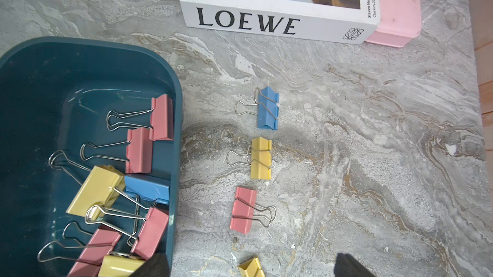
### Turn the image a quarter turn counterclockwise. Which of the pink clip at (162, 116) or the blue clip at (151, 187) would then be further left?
the pink clip

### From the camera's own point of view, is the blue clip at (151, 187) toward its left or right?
left

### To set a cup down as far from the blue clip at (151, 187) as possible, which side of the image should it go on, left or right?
right

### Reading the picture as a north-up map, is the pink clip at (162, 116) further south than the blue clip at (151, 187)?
no

